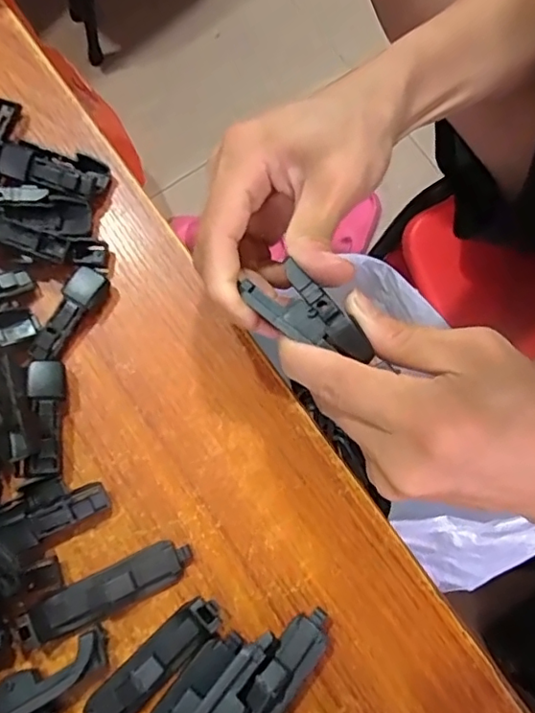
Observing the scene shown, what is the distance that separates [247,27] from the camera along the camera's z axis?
1.012 m

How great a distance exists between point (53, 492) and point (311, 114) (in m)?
0.202

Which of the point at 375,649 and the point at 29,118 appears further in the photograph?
the point at 29,118

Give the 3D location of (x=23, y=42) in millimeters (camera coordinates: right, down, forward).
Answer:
(-134, -172, 305)

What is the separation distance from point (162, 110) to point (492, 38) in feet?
2.643

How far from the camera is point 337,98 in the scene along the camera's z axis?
0.760ft

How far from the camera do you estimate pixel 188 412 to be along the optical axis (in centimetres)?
26.6

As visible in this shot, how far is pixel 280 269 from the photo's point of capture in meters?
0.255

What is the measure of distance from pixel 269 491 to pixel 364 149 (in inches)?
6.11

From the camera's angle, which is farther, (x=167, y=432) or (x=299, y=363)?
(x=167, y=432)

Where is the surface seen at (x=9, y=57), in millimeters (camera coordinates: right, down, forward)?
(-140, -162, 302)

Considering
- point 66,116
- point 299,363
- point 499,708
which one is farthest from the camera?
point 66,116

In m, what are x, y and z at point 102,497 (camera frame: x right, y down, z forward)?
(-0.075, 0.064, 0.251)

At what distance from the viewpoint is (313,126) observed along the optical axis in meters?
0.223

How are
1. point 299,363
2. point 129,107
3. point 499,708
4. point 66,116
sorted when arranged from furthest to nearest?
point 129,107 → point 66,116 → point 499,708 → point 299,363

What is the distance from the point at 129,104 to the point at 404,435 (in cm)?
94.6

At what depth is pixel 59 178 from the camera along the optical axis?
0.275 m

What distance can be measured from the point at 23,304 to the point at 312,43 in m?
0.980

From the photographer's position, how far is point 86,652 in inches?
9.13

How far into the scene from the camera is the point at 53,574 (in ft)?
0.820

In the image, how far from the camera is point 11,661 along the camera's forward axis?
244 mm
